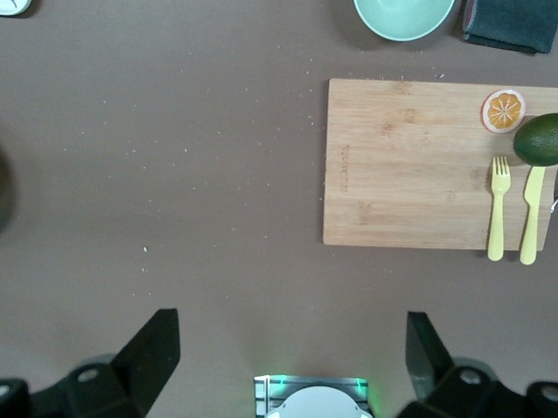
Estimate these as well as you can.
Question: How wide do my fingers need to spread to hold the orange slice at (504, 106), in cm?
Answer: around 5.5 centimetres

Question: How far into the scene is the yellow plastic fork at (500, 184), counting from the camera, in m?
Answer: around 0.528 metres

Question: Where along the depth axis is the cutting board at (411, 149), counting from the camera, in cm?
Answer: around 52.7 centimetres

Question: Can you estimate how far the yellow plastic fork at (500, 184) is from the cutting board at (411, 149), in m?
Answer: around 0.132 metres

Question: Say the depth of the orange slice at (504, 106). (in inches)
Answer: around 19.9 inches

